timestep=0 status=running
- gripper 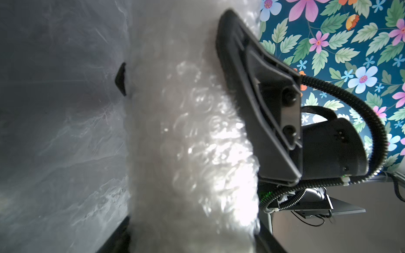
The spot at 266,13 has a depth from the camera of 49.4 cm.
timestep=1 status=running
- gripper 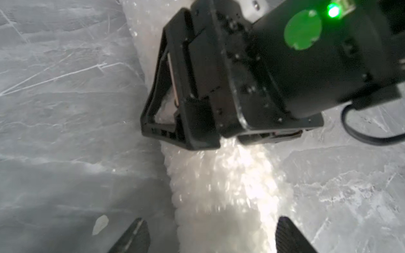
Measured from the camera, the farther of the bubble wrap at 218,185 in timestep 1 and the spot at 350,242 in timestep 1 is the spot at 350,242 in timestep 1.
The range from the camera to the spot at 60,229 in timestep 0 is 11.4 cm.
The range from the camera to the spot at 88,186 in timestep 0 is 14.6 cm.
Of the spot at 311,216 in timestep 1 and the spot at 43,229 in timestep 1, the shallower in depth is the spot at 43,229 in timestep 1.
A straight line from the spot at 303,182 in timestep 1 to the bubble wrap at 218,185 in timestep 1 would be 12.9 cm long.
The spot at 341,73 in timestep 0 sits 50.3 cm from the camera.
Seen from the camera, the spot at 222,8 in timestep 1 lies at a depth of 9.9 cm.
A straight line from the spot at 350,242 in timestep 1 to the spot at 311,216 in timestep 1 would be 4.3 cm long.
